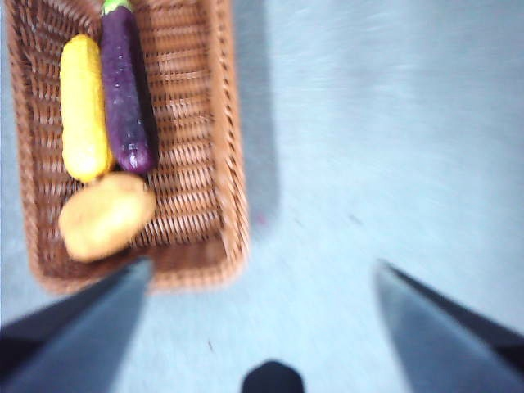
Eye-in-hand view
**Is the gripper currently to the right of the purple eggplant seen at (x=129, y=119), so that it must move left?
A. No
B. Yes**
B.

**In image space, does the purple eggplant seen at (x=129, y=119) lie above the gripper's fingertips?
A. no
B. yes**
B.

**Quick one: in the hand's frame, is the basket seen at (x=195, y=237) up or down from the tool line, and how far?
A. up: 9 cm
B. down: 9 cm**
B.

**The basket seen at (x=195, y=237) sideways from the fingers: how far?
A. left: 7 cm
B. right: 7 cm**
A.

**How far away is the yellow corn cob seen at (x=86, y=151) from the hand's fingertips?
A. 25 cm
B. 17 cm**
A.

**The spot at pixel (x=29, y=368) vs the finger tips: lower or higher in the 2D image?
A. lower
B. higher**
A.

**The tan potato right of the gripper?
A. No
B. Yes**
A.

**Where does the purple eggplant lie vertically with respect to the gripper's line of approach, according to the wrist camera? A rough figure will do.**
Up: 2 cm.

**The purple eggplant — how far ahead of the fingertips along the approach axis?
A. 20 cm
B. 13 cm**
A.

